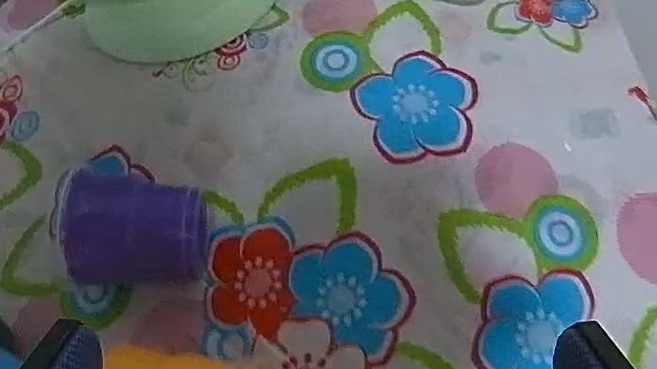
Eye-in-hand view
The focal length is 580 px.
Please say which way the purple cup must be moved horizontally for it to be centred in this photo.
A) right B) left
A

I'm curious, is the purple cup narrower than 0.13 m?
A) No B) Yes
B

